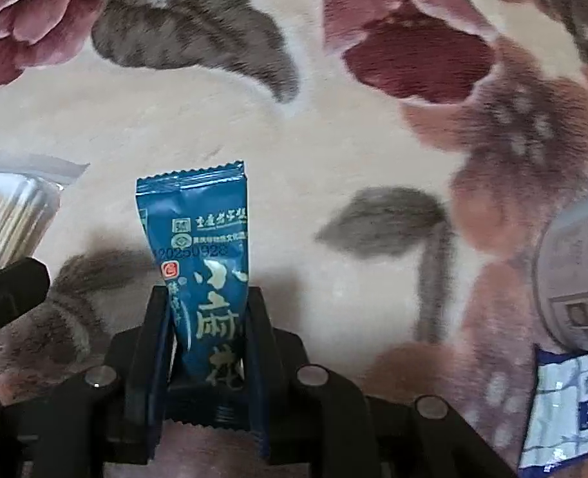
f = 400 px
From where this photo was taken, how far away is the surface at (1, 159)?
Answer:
30.6 cm
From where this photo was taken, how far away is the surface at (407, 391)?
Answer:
21.5 cm
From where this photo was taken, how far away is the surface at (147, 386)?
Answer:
7.3 cm
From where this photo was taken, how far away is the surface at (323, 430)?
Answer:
6.8 cm
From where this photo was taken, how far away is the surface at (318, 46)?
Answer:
32.1 cm
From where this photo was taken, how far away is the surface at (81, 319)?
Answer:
25.7 cm
